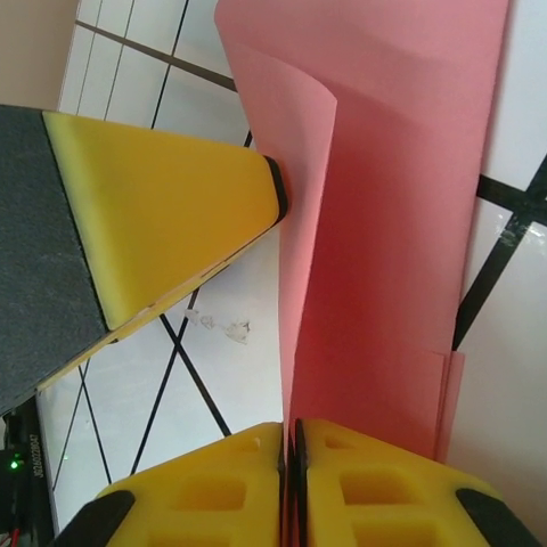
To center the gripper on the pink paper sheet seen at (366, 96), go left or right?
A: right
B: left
A
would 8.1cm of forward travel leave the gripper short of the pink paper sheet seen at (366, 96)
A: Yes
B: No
B
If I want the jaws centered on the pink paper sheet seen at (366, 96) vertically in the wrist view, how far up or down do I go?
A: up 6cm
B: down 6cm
A
